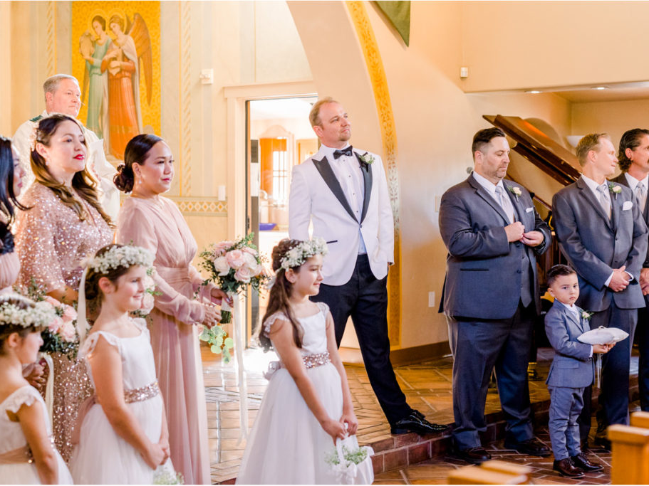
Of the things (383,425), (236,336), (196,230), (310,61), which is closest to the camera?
(236,336)

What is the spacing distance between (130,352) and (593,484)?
264 centimetres

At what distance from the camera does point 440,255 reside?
7388 mm

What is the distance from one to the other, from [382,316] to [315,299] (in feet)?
1.24

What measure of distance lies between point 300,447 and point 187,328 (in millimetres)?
666

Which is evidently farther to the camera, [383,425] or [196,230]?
[196,230]

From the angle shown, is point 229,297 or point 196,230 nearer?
point 229,297

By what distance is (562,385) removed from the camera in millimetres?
4519

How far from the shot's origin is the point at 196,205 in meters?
8.52

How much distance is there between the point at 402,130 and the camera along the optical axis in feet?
22.2

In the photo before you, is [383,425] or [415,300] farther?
[415,300]

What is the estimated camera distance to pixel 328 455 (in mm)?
3451

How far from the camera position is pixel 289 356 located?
347 centimetres

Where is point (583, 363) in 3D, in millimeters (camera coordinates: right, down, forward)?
(1391, 650, 4550)

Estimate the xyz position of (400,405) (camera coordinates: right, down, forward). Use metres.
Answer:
(0.42, 0.90, 4.68)

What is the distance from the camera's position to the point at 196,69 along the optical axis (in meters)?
8.41

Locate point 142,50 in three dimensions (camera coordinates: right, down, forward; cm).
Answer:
(-184, -195, 858)

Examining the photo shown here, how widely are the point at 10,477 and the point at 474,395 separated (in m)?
2.82

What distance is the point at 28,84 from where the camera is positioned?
8989 mm

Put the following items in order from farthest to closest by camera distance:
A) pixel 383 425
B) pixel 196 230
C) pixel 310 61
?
pixel 196 230, pixel 310 61, pixel 383 425

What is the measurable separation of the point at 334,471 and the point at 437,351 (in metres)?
4.06

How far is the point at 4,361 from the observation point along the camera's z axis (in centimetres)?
261

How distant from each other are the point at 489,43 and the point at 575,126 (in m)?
3.50
